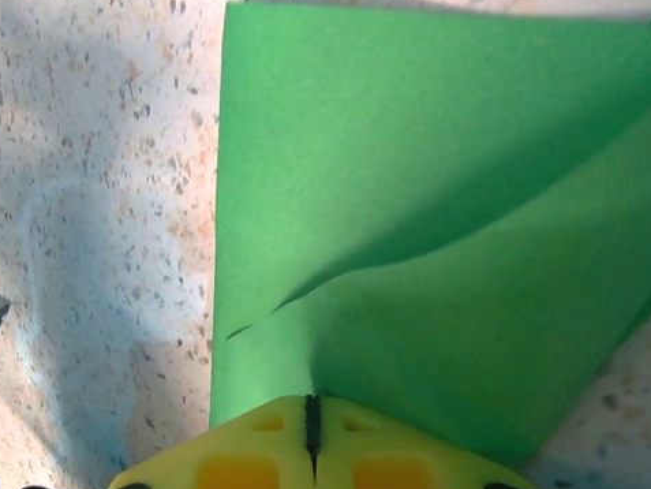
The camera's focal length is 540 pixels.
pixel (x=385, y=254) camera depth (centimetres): 7.5
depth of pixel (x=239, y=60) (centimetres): 8.8
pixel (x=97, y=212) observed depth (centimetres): 13.5
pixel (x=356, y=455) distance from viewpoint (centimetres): 7.1
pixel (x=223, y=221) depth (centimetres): 9.9
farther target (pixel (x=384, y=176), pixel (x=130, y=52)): pixel (x=130, y=52)
